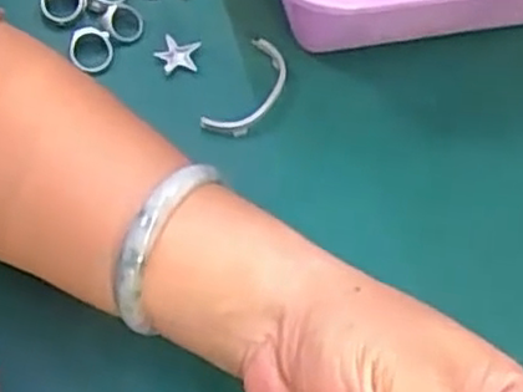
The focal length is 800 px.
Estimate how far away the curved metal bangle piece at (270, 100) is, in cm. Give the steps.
Opposite edges: (274, 45), (216, 133)
Physical size ≈ 5.6 cm
Size in pixels = √((274 - 216)² + (133 - 45)²) = 105 px
Distance = focal length · physical size / size in pixels = 800 · 5.6 / 105 = 42.7 cm
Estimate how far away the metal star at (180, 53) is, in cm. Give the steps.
Opposite edges: (153, 55), (201, 43)
Physical size ≈ 2.7 cm
Size in pixels = √((201 - 153)² + (55 - 43)²) = 49 px
Distance = focal length · physical size / size in pixels = 800 · 2.7 / 49 = 44.1 cm
